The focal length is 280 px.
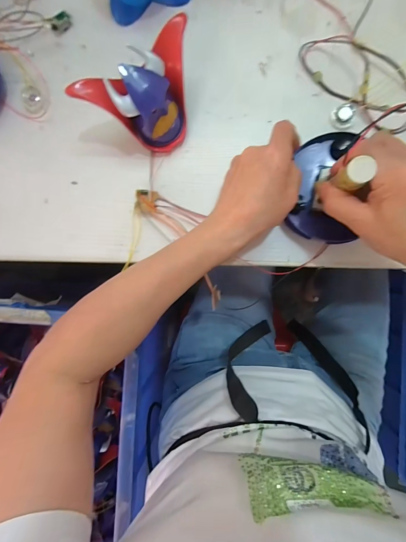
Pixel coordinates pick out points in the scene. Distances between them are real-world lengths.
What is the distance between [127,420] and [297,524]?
0.216m

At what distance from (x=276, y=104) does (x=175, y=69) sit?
0.121 m

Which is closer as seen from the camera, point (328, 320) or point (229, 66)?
point (229, 66)

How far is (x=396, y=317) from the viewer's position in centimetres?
67.6

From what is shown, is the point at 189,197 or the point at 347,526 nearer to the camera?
the point at 347,526

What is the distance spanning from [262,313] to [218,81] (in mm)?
371

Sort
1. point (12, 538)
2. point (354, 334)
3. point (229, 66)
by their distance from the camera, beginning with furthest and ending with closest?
point (354, 334) → point (229, 66) → point (12, 538)

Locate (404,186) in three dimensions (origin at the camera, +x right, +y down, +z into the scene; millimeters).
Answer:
(147, -61, 203)

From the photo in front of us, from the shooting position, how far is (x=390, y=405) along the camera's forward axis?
68.7cm

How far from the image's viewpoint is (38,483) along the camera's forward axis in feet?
0.631

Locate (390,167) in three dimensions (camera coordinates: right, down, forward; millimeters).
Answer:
(139, -77, 206)

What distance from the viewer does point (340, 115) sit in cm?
30.4

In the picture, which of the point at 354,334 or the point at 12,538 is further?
the point at 354,334

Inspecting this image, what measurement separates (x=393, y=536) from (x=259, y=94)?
1.332 ft

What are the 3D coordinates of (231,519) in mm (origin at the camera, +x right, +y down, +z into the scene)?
(19, 167, 188)

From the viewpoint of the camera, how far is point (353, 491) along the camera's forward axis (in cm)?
21.2

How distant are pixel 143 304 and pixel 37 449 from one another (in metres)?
0.127

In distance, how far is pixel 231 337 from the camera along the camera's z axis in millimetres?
464

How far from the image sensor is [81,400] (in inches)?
9.16

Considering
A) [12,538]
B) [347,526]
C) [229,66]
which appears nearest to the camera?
[12,538]

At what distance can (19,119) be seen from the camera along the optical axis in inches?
12.89

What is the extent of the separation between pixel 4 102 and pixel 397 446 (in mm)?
997

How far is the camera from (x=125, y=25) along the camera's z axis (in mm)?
324
